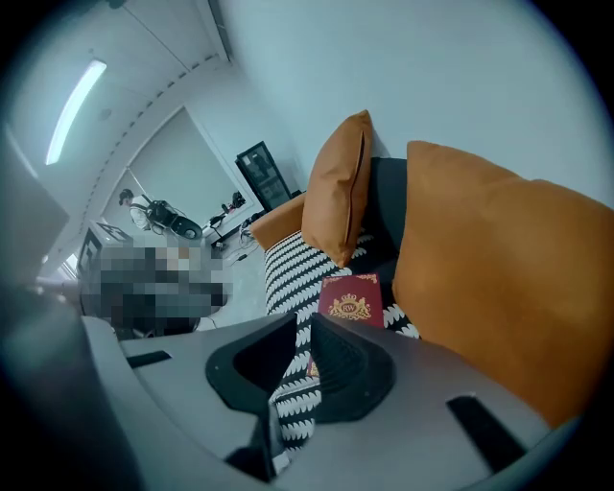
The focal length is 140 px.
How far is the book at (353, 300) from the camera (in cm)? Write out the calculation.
Physical span ≈ 16.5 cm
Opposite edges: (319, 300), (381, 300)
Span in the image = 381 - 319 = 62 px
Depth = focal length * physical span / span in the image = 140 * 16.5 / 62 = 37.3 cm
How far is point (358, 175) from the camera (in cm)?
42.7
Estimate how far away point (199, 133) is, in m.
1.684
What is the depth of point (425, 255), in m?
0.195
